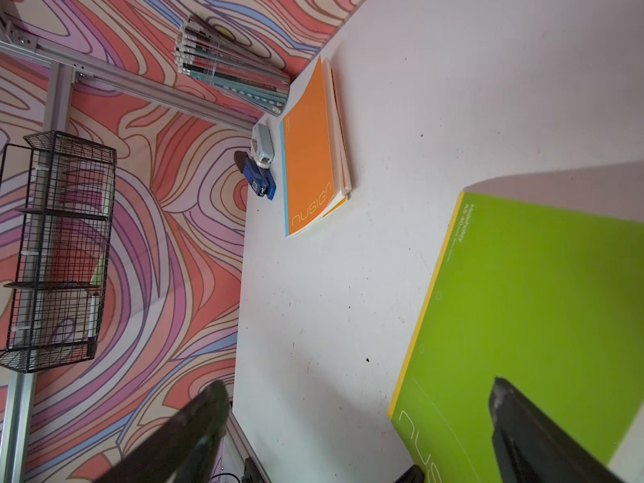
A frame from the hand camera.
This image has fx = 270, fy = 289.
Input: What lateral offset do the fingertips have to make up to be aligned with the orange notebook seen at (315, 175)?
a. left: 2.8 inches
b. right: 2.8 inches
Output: a. left: 2.8 inches
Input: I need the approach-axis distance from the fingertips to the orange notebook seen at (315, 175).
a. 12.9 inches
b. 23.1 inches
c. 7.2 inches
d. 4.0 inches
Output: a. 12.9 inches
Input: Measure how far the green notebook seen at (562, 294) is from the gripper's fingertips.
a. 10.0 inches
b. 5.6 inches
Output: b. 5.6 inches
